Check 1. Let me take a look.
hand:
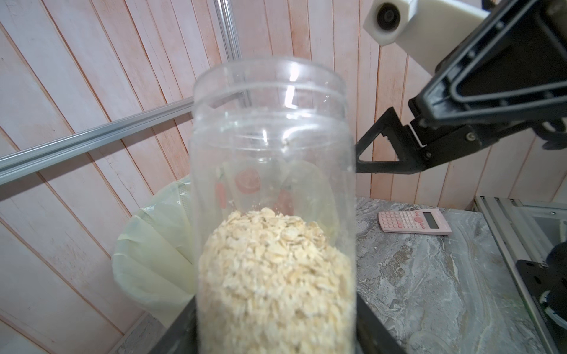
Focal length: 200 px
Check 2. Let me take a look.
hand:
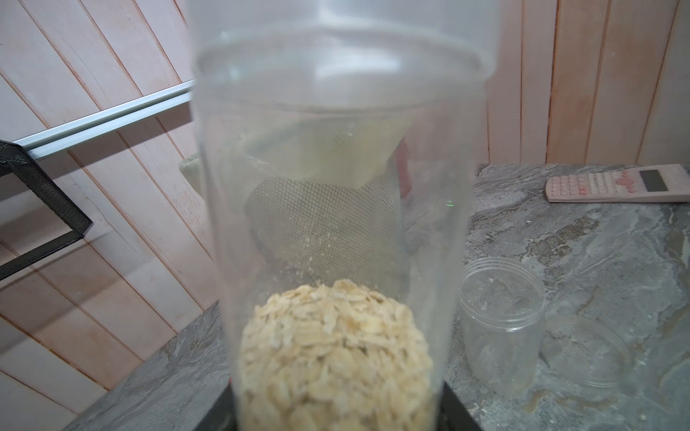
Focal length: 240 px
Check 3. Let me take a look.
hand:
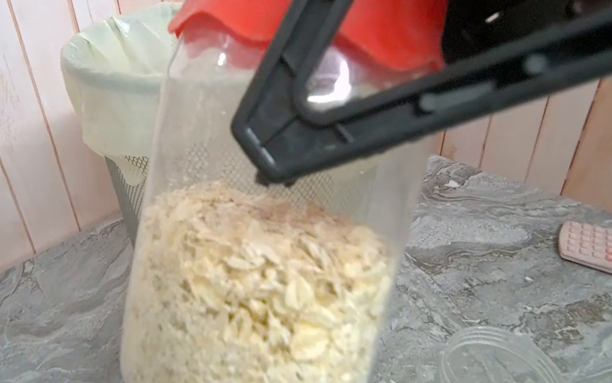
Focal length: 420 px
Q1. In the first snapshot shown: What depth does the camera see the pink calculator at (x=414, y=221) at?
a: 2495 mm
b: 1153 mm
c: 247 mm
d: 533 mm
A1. d

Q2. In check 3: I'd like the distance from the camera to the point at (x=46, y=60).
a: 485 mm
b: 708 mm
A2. a

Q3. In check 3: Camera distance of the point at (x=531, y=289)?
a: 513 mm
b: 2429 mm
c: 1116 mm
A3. a

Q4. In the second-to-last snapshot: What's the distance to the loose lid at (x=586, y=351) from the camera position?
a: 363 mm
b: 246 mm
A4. b

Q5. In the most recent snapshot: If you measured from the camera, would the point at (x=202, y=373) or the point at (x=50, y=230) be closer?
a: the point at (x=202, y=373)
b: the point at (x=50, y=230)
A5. a

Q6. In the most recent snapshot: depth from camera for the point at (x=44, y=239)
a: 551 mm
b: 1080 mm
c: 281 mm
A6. a

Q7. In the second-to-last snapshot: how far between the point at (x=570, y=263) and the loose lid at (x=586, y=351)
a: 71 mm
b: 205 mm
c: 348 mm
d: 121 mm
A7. d

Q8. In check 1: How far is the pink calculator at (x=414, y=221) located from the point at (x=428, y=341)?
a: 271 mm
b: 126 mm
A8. a

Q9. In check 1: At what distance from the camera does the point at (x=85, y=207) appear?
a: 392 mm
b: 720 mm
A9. a

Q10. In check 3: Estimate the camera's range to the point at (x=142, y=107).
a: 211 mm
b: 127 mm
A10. a

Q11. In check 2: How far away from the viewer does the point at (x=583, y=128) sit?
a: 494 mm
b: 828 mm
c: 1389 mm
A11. a

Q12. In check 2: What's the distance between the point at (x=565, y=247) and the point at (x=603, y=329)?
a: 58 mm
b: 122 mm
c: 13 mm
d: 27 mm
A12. b

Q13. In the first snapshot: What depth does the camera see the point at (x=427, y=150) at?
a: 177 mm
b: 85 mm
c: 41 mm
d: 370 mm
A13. a

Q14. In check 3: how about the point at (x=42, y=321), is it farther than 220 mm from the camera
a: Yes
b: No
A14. a

